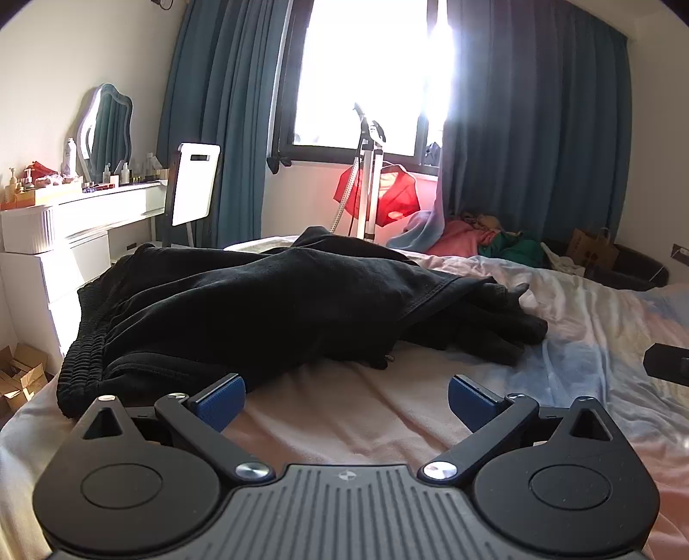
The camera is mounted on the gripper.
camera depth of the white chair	1.21m
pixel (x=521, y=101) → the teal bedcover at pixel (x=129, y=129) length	teal bedcover not visible
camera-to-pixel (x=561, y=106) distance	1.31m
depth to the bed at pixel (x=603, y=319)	0.58m
